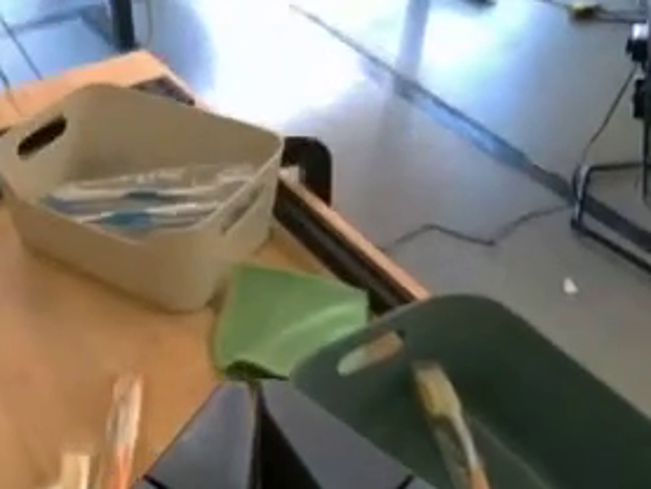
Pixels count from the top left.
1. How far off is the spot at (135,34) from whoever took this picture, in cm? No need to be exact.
281 centimetres
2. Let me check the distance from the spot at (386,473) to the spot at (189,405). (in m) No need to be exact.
0.41 metres
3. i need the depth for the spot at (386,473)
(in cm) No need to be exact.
8 centimetres
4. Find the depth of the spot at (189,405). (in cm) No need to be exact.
47 centimetres
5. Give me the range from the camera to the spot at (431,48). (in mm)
2774 millimetres
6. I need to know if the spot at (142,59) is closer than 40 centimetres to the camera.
no
